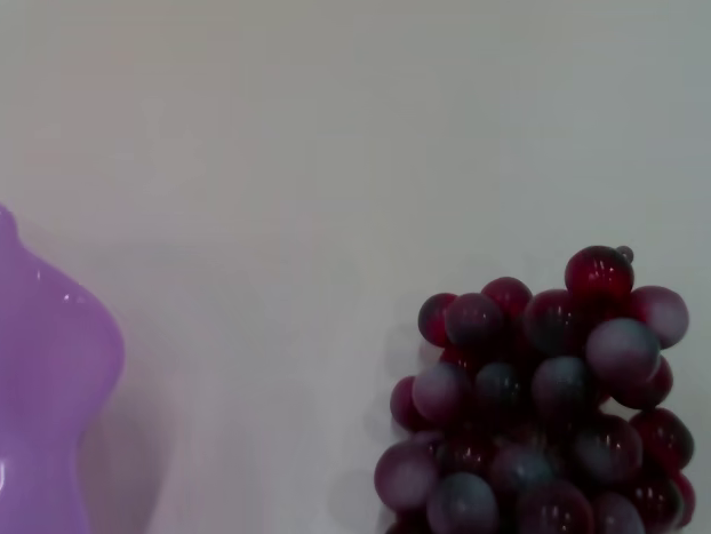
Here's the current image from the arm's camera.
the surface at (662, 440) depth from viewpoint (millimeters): 189
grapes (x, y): (535, 405)
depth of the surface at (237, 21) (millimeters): 406
